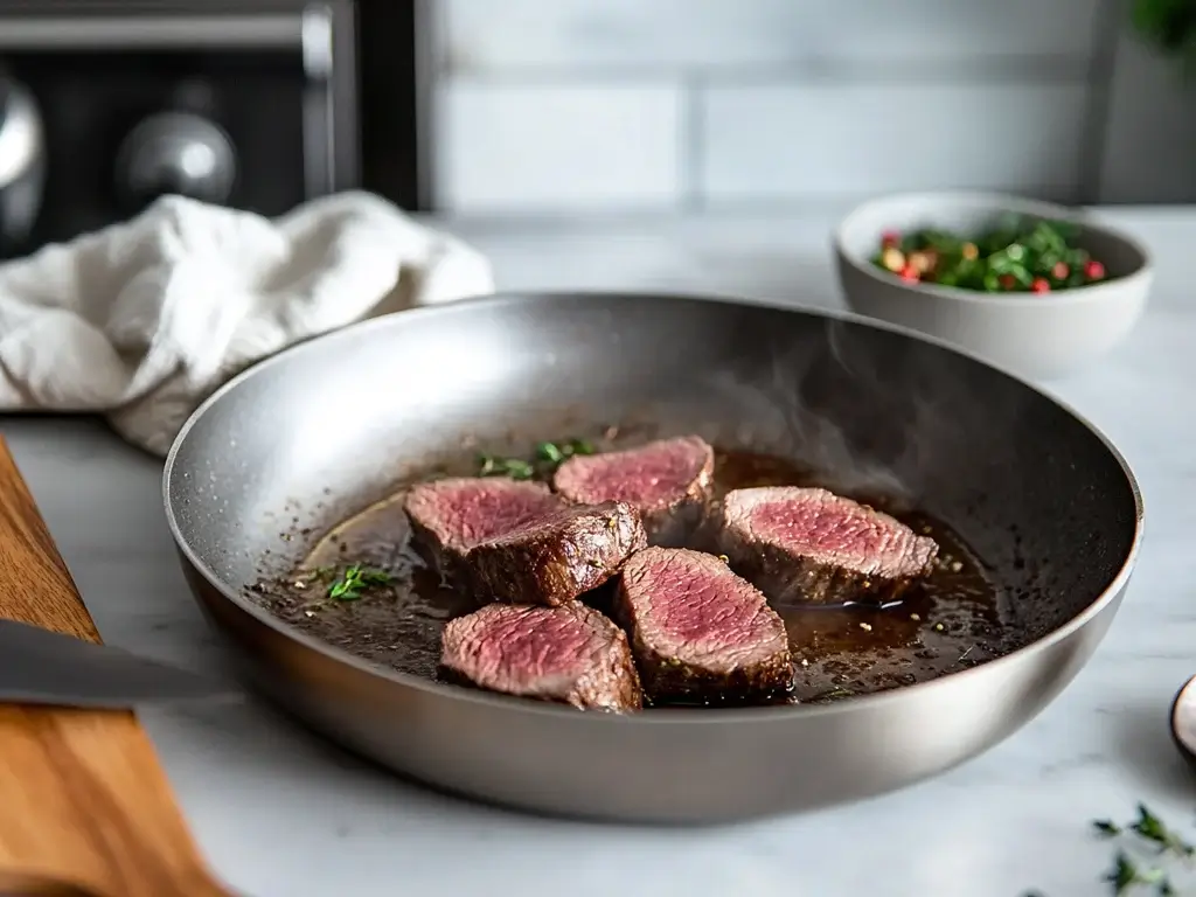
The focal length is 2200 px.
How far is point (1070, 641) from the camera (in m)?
0.58
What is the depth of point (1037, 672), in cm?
57.4
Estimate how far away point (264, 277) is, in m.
0.80
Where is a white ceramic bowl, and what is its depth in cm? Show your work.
Pixel: (991, 314)
Opposite edges: (835, 248), (1139, 314)
Size in the image = √((1139 − 835)² + (314 − 248)²) = 311 px
Actual size ≈ 11.3 cm
Depth = focal length × actual size ÷ size in the image = 2200 × 11.3 ÷ 311 = 79.9 cm
